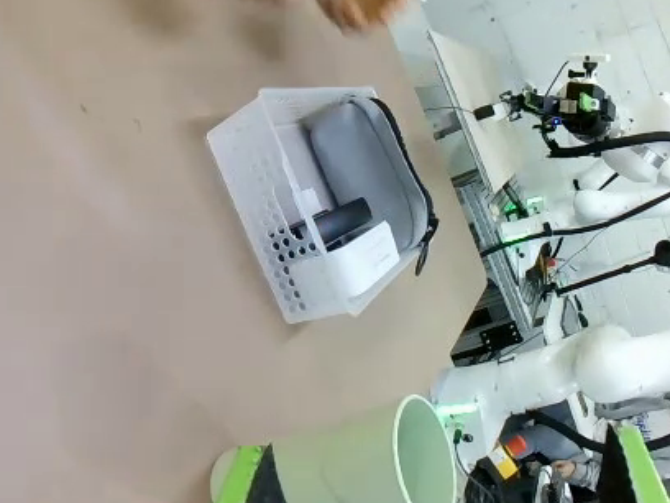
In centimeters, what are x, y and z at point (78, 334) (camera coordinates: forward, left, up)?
(35.5, 16.5, -5.0)

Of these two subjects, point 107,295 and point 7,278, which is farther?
point 107,295

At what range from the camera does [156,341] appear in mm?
411

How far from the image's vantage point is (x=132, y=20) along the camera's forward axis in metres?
0.49

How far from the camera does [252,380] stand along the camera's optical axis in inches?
19.13

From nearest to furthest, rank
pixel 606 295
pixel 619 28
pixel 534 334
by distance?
pixel 534 334
pixel 619 28
pixel 606 295

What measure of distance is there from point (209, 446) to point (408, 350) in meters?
0.40

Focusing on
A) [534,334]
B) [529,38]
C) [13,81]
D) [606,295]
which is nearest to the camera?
[13,81]

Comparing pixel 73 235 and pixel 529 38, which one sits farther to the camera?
pixel 529 38

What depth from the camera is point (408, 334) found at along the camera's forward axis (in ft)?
2.57

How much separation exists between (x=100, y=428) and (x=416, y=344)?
0.52m

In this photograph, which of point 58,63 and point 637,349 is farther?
point 637,349

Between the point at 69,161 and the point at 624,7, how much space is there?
137.03 inches

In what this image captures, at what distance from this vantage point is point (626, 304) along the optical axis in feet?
11.91

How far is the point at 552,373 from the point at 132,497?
85.2 centimetres

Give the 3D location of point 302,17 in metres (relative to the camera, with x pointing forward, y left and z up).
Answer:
(0.818, 0.052, 0.339)

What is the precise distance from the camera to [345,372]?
618mm

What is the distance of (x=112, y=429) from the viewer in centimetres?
35.1

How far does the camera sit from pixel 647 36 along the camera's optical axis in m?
2.98

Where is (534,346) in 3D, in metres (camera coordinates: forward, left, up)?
(2.240, -0.789, -0.372)

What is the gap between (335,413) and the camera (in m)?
0.58

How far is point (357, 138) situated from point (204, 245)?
26.8cm

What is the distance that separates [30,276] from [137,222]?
0.11m
